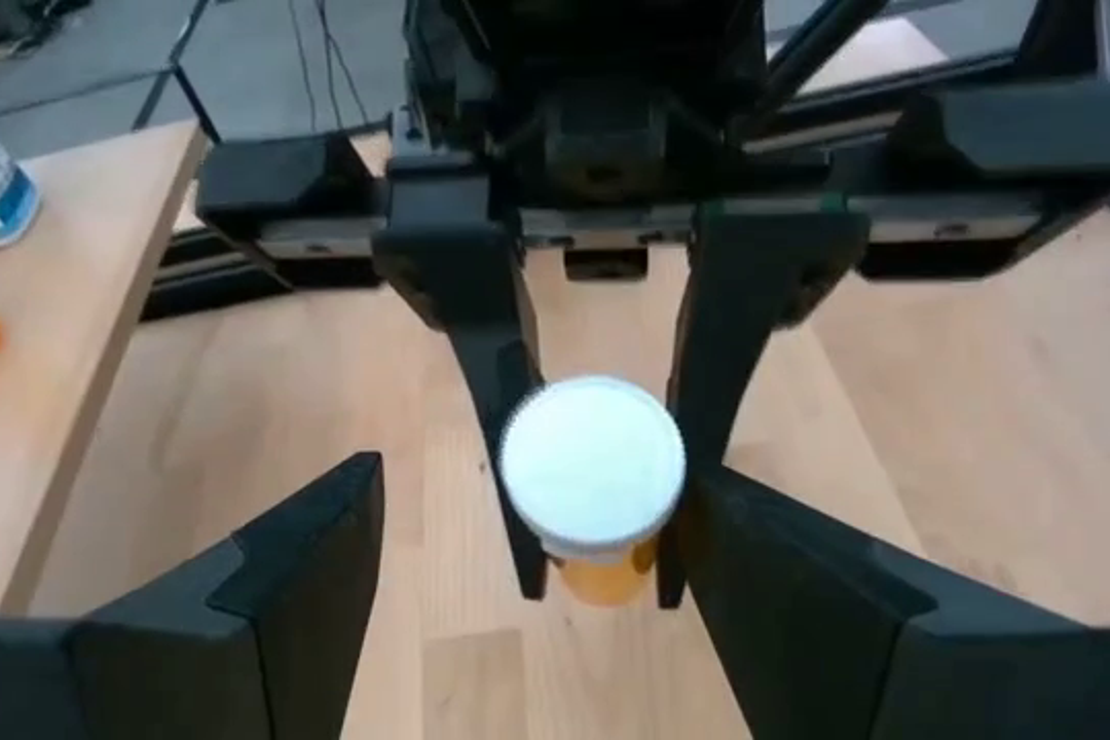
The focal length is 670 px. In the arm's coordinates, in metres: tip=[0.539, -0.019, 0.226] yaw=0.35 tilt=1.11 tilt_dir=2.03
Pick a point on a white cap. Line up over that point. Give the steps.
White cap: at (593, 455)
Spot straight below the gripper: (525, 492)
Offset right in the picture ≈ 0.012 m
Offset up in the picture ≈ -0.005 m (as if seen from straight overhead; perspective puts the point's pixel above the landing spot)
Picture right, in the arm's axes = (cos(yaw), sin(yaw)) = (cos(0.35), sin(0.35)) = (0.939, 0.343)
Picture up, in the arm's axes = (-sin(yaw), cos(yaw)) = (-0.343, 0.939)
Move = offset right · picture right + offset up · picture up = 0.012 · (0.939, 0.343) + (-0.005) · (-0.343, 0.939) = (0.013, -0.001) m
Target = tip + move = (0.539, -0.019) + (0.013, -0.001) = (0.552, -0.020) m
Distance to move = √(0.013² + (-0.001)²) = 0.013 m
Lined up to begin with (within 0.02 m)? 0.013 < 0.02, so yes
